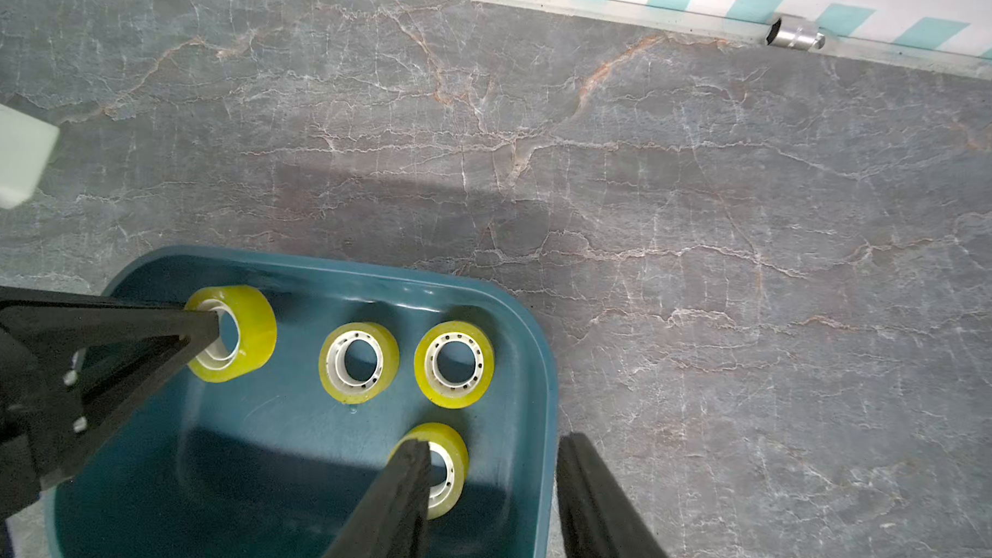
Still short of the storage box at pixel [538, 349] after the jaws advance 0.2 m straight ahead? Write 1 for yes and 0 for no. 0
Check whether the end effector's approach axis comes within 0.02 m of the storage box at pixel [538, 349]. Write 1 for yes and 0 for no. 0
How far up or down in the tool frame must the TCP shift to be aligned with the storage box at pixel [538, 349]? down 0.025 m
